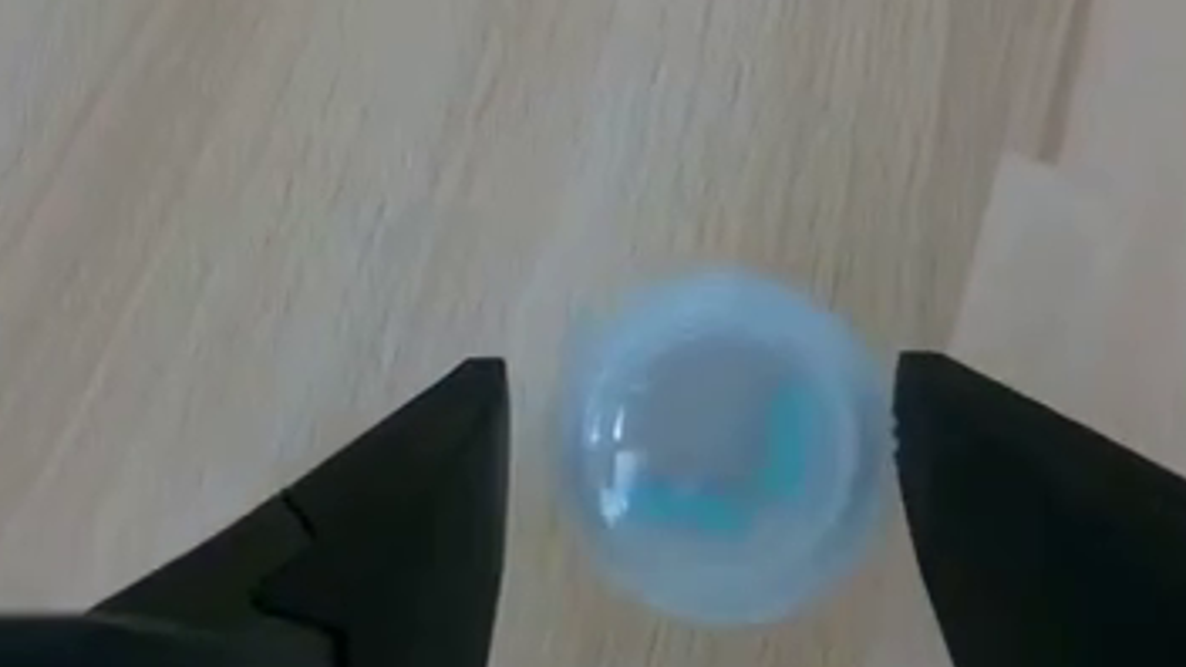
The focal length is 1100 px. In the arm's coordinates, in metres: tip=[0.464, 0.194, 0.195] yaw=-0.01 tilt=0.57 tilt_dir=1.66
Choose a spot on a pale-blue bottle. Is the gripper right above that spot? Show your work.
Pale-blue bottle: pixel (729, 439)
Spot straight below the gripper: (695, 420)
Error right in the picture ≈ 0.005 m
Error up in the picture ≈ -0.003 m
Picture right, in the arm's axes = (cos(yaw), sin(yaw)) = (cos(-0.01), sin(-0.01)) = (1.000, -0.010)
Picture up, in the arm's axes = (-sin(yaw), cos(yaw)) = (0.010, 1.000)
Move = error right × picture right + error up × picture up = 0.005 × (1.000, -0.010) + (-0.003) × (0.010, 1.000) = (0.005, -0.003) m
Target = tip + move = (0.464, 0.194) + (0.005, -0.003) = (0.469, 0.191) m
Distance to move = √(0.005² + (-0.003)²) = 0.006 m
Lined up (within 0.02 m)? 0.006 < 0.02, so yes
